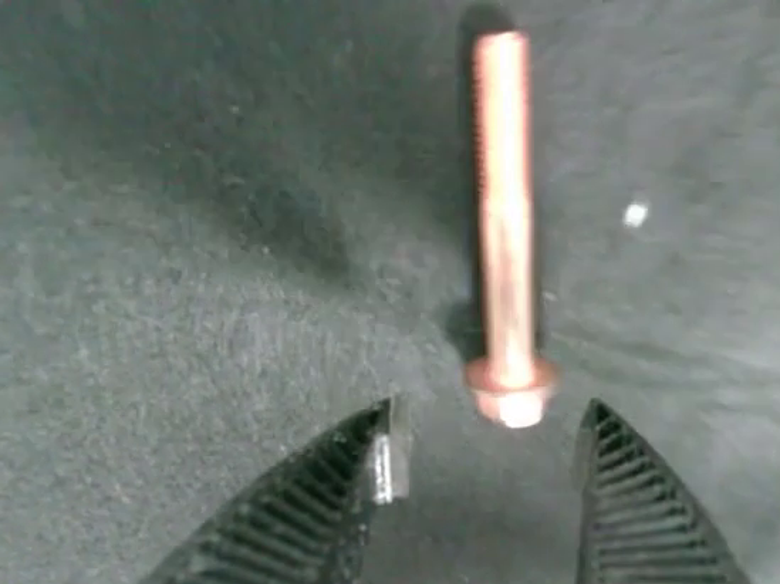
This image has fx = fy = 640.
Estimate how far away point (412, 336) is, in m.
0.135
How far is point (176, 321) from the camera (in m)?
0.139
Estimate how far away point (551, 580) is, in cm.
16.3
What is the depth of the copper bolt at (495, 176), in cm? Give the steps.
Actual size ~ 7.5 cm
Opposite edges: (485, 35), (513, 426)
Size in pixels = sqrt((513 - 485)**2 + (426 - 35)**2) = 392 px
Distance = focal length * actual size / size in pixels = 640 * 7.5 / 392 = 12.2 cm
